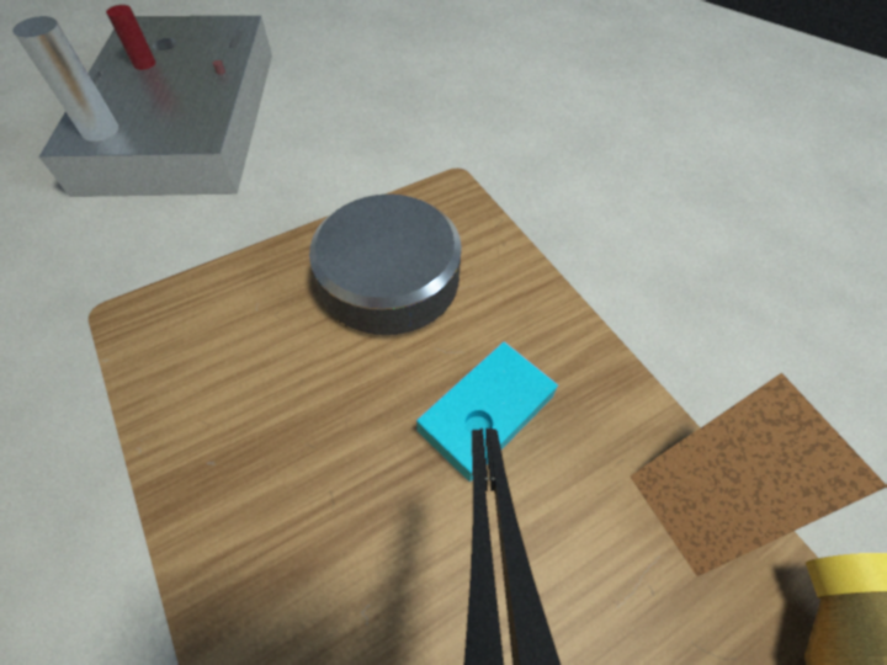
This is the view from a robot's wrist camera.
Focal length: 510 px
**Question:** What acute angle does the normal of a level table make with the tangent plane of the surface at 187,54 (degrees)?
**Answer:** roughly 90 deg

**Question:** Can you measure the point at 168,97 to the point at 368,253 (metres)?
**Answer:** roughly 0.208 meters

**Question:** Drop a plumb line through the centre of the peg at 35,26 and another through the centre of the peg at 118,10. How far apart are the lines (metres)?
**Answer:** roughly 0.079 meters

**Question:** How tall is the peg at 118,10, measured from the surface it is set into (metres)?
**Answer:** roughly 0.037 meters

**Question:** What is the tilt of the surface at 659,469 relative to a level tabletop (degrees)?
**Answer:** roughly 58 deg

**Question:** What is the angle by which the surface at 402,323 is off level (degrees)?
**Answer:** roughly 90 deg

